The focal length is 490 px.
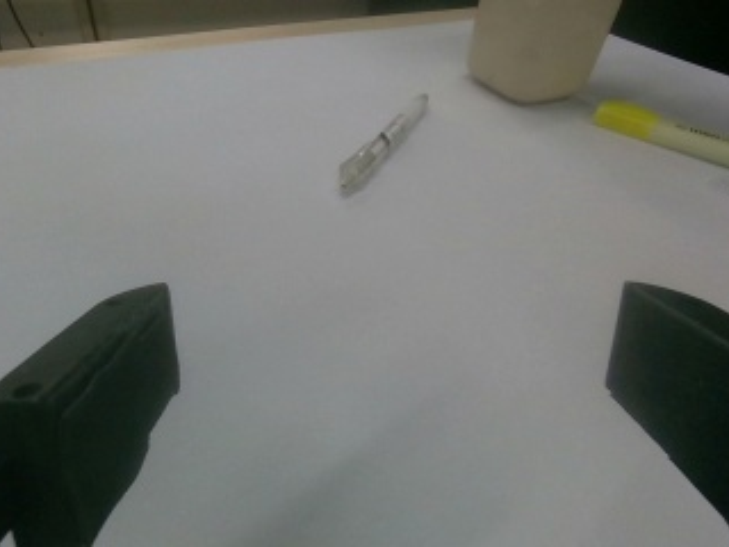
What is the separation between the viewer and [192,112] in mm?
316

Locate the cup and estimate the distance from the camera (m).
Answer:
(541,44), 0.360 m

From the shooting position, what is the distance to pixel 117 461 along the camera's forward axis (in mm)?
70

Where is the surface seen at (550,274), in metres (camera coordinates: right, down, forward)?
(0.088, 0.001, 0.238)

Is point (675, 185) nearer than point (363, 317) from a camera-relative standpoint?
No

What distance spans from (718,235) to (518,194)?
11.3cm

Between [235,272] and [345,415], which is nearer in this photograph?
[345,415]

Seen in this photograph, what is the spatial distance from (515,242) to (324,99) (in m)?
0.183

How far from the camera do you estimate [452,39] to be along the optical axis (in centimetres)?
50.1

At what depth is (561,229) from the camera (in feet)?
0.882

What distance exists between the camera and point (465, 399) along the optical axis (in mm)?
178

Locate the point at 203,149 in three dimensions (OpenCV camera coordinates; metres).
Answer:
(-0.094, -0.072, 0.283)

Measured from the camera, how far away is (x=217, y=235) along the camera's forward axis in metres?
0.228

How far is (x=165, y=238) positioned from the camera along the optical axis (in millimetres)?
222

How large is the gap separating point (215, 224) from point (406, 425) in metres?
0.132

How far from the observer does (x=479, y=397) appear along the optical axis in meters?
0.180

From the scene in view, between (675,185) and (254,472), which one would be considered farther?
(675,185)
